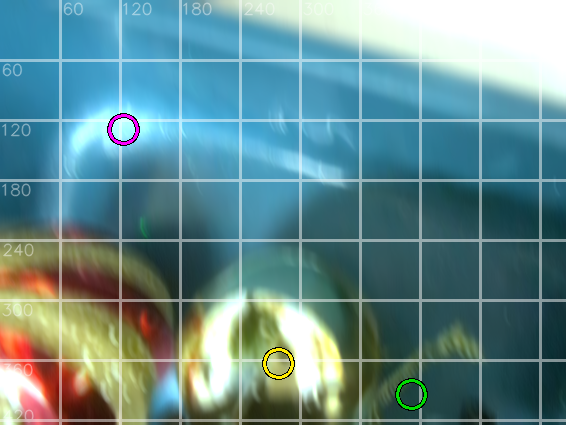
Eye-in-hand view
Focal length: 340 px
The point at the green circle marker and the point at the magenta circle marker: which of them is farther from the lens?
point at the magenta circle marker
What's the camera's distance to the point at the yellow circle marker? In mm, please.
78
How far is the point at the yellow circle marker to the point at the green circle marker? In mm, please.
68
